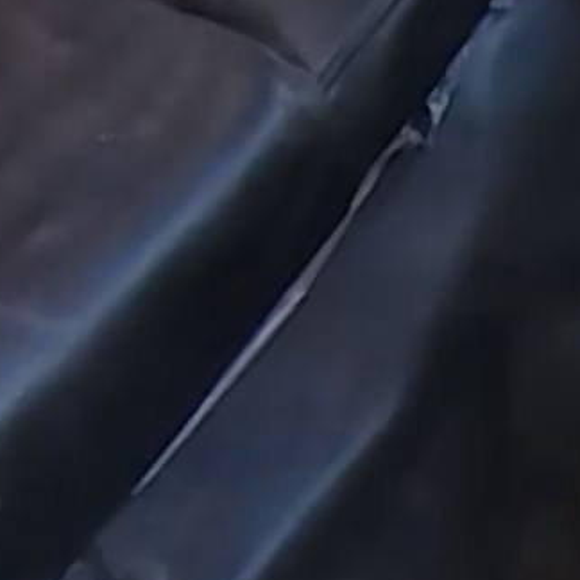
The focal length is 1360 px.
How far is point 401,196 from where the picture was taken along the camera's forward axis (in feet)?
2.340

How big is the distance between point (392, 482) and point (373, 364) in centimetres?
6.3

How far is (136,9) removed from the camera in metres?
0.661

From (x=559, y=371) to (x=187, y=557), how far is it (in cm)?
23.3

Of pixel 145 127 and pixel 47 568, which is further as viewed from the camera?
pixel 145 127

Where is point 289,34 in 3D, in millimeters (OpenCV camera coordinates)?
(0, -121, 646)

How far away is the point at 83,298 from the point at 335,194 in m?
0.169

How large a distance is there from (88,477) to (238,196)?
0.440 ft

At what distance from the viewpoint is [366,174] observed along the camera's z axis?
0.681 metres

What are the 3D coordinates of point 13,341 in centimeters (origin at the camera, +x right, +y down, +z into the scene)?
(-10.7, 2.0, 52.8)

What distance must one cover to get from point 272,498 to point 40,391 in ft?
0.579

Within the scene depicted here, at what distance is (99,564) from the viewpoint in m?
0.646

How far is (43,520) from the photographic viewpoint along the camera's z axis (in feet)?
1.726

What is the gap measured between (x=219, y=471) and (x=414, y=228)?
6.39 inches

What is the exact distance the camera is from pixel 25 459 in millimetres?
520

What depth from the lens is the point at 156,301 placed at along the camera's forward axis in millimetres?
547

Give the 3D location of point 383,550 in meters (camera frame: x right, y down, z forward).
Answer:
(0.049, 0.136, 0.712)

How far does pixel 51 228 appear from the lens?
563mm

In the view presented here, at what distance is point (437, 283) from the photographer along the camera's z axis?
27.80 inches
